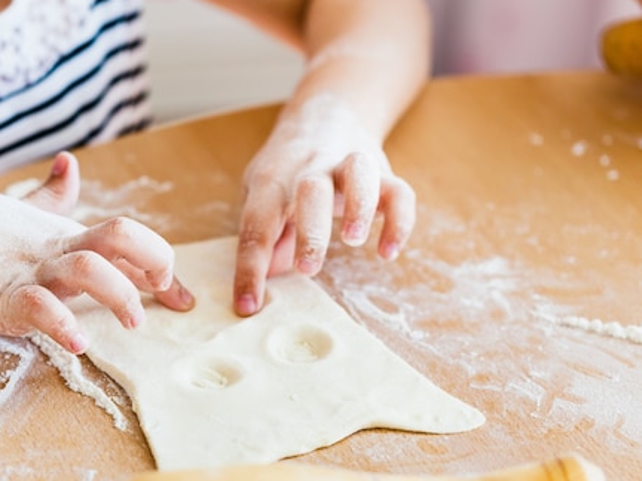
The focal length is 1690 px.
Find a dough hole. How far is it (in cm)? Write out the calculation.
Location: (300, 343)
Edges: (268, 343), (332, 343)
Apparent span = 332 - 268 = 64 px
Real span ≈ 2.7 cm
Depth = focal length × real span / apparent span = 1690 × 2.7 / 64 = 71.3 cm
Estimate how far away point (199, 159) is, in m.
0.864
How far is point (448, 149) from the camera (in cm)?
87.1
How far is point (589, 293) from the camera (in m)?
0.747
